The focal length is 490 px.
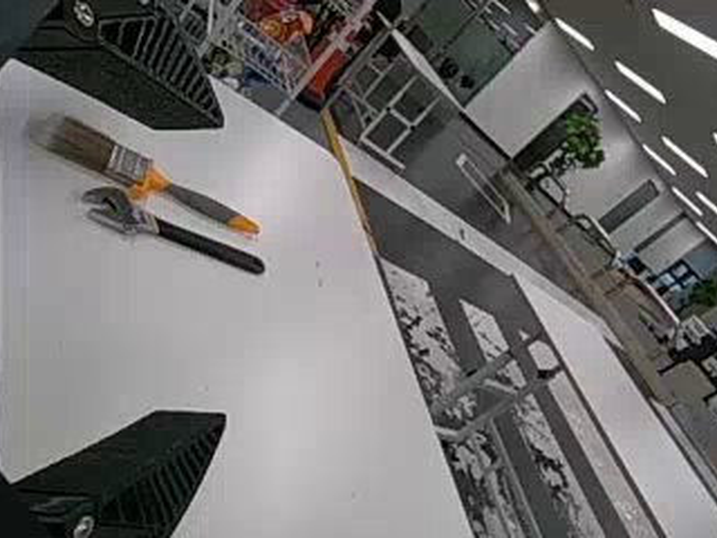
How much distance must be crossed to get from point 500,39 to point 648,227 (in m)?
3.762

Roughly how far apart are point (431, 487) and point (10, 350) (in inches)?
15.88

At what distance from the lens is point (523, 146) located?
721.5 centimetres

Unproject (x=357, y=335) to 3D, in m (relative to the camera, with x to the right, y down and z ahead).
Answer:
(0.000, 0.085, 0.631)

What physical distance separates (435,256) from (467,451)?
1.556 m

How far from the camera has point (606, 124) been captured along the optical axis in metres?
6.936

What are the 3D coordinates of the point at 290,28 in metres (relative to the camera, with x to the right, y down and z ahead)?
(-0.205, -0.735, 1.499)

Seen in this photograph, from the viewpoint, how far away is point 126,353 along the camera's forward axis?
1.291 feet

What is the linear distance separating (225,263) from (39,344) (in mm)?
216

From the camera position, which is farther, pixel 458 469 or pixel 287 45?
pixel 458 469

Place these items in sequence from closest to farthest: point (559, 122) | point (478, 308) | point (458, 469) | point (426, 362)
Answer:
1. point (458, 469)
2. point (426, 362)
3. point (478, 308)
4. point (559, 122)

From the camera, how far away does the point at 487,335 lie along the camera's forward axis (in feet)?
9.871

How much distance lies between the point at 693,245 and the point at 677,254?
27.2 centimetres

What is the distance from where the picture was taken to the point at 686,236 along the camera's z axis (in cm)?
734.6

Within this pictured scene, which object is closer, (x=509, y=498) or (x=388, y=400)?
(x=388, y=400)

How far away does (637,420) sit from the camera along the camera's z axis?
4.271ft

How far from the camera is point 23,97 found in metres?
0.509

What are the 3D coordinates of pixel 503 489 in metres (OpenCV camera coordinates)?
(0.604, 0.922, 1.979)

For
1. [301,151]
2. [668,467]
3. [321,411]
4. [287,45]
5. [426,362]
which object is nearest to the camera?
[321,411]

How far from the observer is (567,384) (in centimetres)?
345.2

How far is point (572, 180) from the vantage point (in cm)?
728.2

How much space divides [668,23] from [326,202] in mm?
5295
